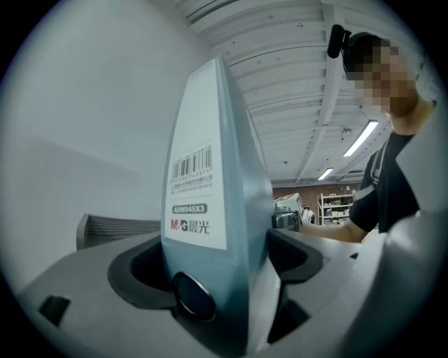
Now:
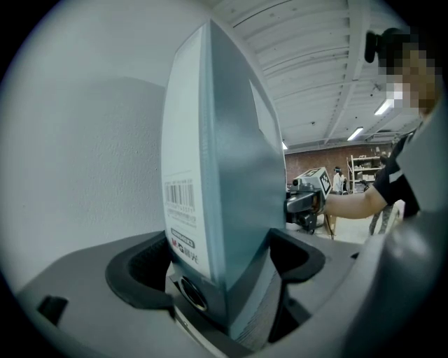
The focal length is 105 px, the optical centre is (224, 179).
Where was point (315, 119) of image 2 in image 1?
[287, 159]
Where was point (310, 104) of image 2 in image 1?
[283, 145]
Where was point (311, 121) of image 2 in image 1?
[284, 160]
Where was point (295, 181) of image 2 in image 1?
hidden
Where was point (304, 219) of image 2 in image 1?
hidden
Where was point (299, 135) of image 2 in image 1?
[273, 172]
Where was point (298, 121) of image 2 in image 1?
[272, 159]
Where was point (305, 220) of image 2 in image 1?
hidden
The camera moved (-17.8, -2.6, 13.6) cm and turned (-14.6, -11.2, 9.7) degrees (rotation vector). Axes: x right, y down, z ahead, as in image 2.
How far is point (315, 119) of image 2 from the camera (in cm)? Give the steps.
Match in image 1: (287, 159)
Lens distortion: too large to triangulate
Depth ≈ 212.8 cm
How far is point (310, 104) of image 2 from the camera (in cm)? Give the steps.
Match in image 1: (283, 145)
Lens distortion: too large to triangulate
Depth ≈ 160.7 cm
